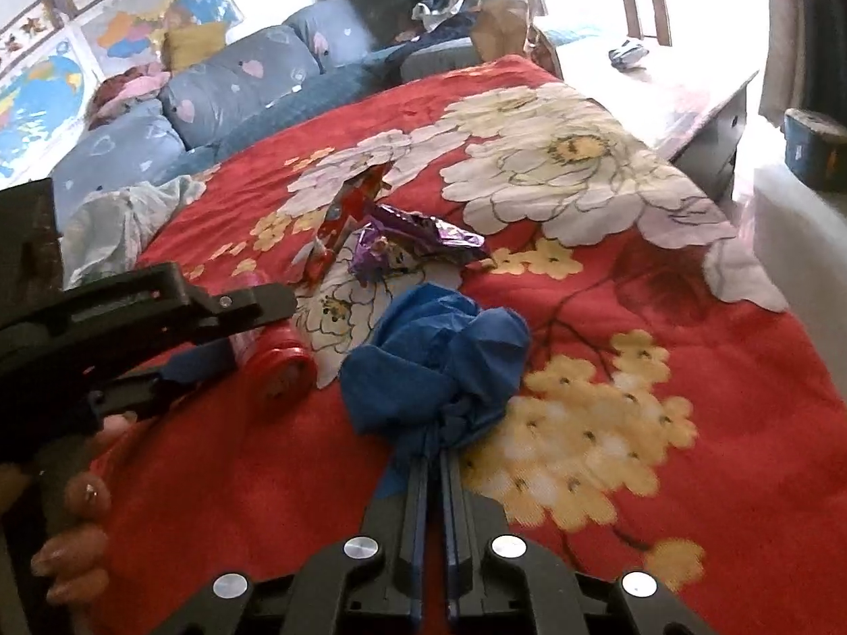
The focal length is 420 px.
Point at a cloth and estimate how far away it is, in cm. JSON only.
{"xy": [436, 373], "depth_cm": 12.9}
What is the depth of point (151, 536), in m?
0.146
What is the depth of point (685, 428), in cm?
11.2
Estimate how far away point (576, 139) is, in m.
0.229
